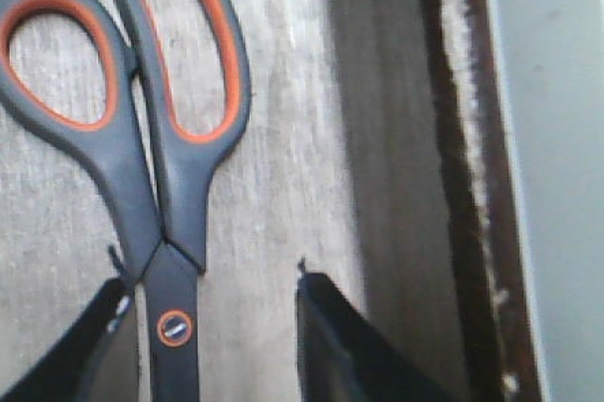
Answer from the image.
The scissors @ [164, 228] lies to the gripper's left.
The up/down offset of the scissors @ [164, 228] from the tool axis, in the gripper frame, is 2.6 cm down.
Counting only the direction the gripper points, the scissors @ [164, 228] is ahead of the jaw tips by 8.5 cm.
